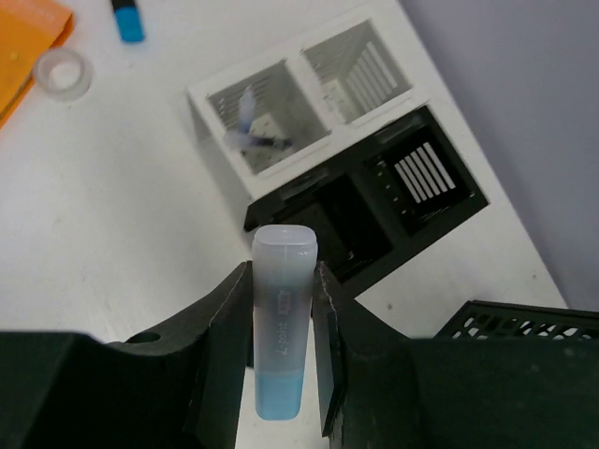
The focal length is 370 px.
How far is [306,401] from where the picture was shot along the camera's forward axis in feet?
1.317

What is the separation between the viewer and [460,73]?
474 mm

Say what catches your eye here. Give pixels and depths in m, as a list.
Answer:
- black organiser (374, 207): 0.306 m
- blue highlighter (279, 319): 0.146 m

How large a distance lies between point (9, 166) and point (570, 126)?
58.9 cm

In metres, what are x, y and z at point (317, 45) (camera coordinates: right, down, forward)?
(0.016, -0.162, 0.320)

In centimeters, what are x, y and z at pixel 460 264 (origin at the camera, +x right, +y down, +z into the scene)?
(20.1, 4.3, 45.8)

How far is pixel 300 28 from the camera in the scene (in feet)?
1.513

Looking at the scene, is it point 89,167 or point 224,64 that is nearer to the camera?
point 89,167

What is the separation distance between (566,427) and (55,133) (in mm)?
475

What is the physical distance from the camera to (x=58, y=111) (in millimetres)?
394

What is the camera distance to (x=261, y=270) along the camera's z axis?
13.5cm

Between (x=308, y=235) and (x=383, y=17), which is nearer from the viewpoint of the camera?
(x=308, y=235)

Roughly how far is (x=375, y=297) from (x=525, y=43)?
1.044ft

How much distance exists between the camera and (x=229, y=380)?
0.089m

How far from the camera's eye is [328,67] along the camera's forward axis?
385 millimetres

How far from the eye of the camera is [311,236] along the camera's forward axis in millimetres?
134

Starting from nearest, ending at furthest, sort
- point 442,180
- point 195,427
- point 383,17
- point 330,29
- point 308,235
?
point 195,427 → point 308,235 → point 330,29 → point 442,180 → point 383,17

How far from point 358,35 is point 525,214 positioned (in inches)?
12.94
